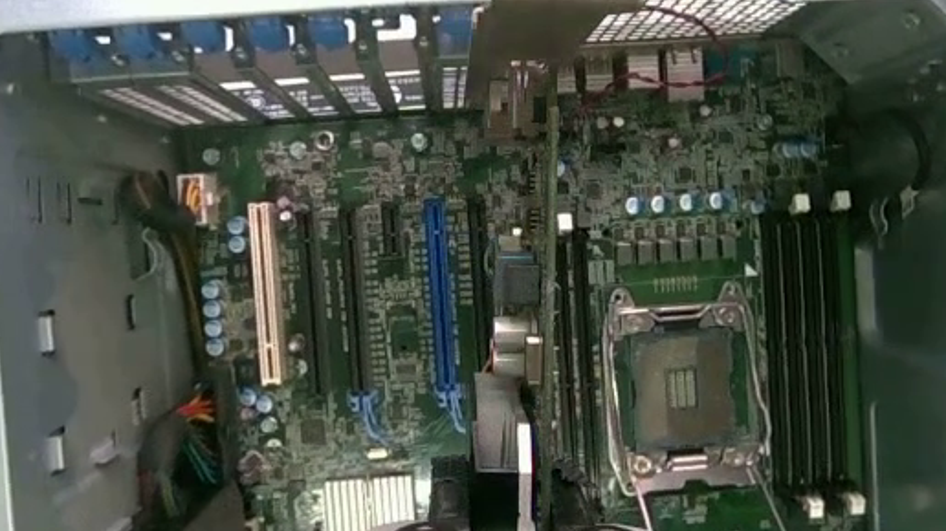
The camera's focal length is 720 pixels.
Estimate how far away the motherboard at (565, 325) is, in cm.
35.3
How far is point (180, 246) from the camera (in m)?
0.336
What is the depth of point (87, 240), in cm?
26.0
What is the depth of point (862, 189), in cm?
34.6
